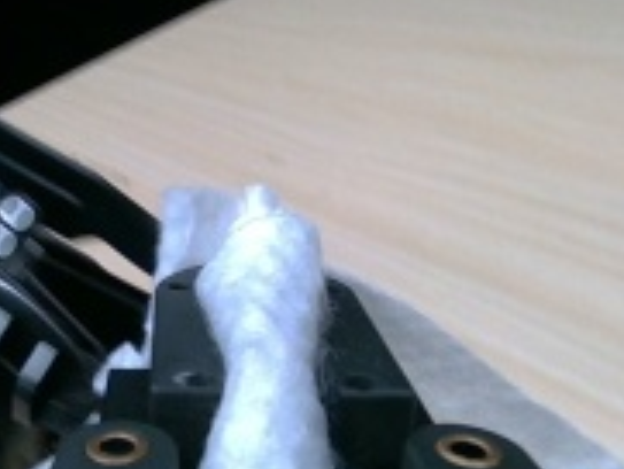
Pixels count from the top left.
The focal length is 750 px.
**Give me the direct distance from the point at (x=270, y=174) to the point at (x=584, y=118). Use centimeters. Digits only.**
14.5

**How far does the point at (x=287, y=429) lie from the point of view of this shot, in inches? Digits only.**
3.0

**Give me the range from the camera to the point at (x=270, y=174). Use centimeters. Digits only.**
37.4

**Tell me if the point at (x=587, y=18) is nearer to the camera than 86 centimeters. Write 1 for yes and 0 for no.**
1

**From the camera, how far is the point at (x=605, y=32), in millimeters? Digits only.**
448

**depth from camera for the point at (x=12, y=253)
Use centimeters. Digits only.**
12.7

